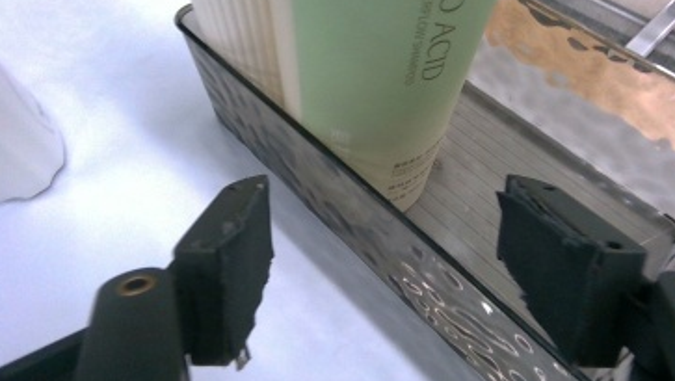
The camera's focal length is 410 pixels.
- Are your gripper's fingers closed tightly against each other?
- No, they're apart.
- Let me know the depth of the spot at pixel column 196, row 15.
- 18.5 centimetres
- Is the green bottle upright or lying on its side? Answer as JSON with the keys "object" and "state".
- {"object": "green bottle", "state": "upright"}
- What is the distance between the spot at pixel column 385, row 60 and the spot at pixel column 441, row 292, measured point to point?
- 9.3 centimetres
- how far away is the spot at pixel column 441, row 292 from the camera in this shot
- 16.0 centimetres
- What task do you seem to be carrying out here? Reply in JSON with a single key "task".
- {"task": "placing toiletry bottles in a tray or taking them out"}
